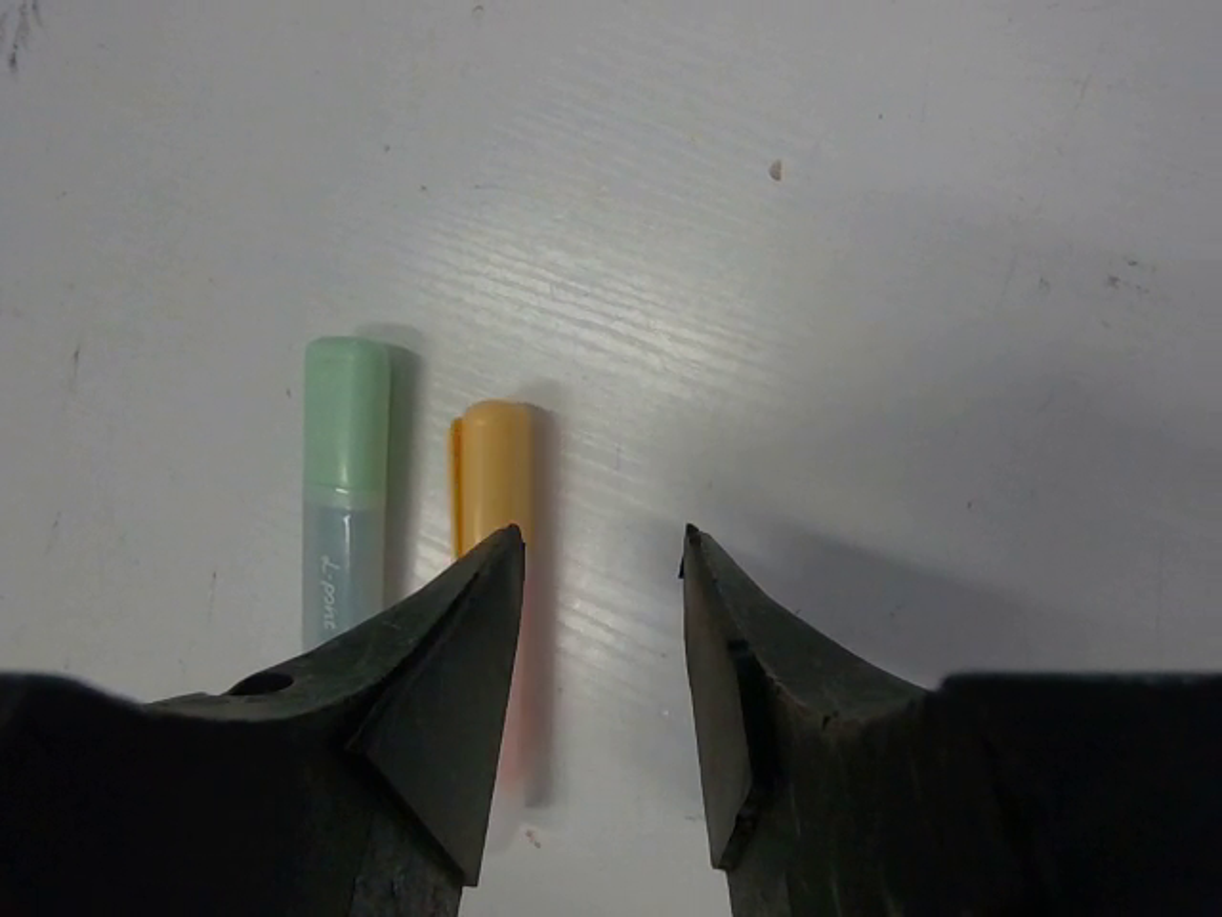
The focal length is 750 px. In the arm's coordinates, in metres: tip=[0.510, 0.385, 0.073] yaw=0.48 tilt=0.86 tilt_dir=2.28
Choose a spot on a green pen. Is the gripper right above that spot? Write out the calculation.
Green pen: at (346, 400)
Spot straight below the gripper: (656, 516)
Offset right in the image ≈ -0.080 m
Offset up in the image ≈ 0.030 m
Image right, in the arm's axes = (cos(yaw), sin(yaw)) = (cos(0.48), sin(0.48)) = (0.887, 0.462)
Image up, in the arm's axes = (-sin(yaw), cos(yaw)) = (-0.462, 0.887)
Move = offset right · image right + offset up · image up = -0.080 · (0.887, 0.462) + 0.030 · (-0.462, 0.887) = (-0.085, -0.010) m
Goal = tip + move = (0.510, 0.385) + (-0.085, -0.010) = (0.425, 0.375) m
Length of the move = √((-0.085)² + (-0.010)²) = 0.086 m
Lined up (within 0.02 m)? 0.086 ≥ 0.02, so no
